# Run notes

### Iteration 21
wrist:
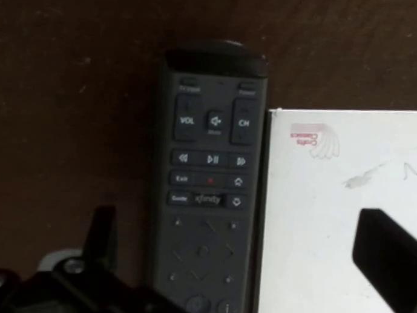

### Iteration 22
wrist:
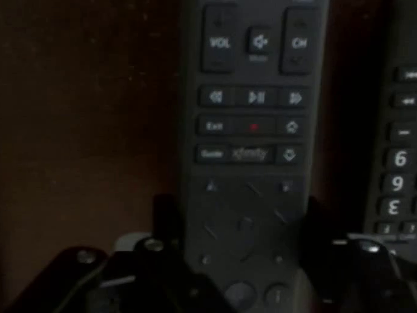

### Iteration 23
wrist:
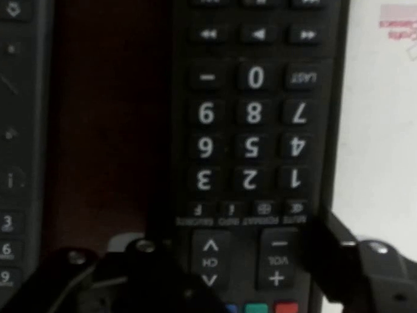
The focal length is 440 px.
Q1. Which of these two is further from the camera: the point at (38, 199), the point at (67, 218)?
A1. The point at (67, 218) is the farther one.

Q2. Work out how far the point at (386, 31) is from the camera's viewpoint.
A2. Depth: 16.1 cm.

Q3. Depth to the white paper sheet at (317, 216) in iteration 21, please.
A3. 25.1 cm or so.

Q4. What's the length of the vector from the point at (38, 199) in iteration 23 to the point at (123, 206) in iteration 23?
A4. 3.6 cm

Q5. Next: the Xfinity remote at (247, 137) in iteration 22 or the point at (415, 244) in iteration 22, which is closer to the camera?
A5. The Xfinity remote at (247, 137) in iteration 22.

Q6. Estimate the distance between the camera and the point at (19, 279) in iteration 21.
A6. It's about 10.5 cm away.

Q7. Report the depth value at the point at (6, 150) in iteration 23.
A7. 13.0 cm or so.

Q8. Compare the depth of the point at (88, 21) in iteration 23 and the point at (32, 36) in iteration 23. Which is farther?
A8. The point at (88, 21) in iteration 23 is further.

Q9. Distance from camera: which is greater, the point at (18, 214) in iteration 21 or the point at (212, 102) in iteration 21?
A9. The point at (18, 214) in iteration 21, by depth.

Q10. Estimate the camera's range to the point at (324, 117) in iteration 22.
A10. Looks like 20.7 cm.

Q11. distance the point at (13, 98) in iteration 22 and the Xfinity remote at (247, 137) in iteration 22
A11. About 10.3 cm apart.

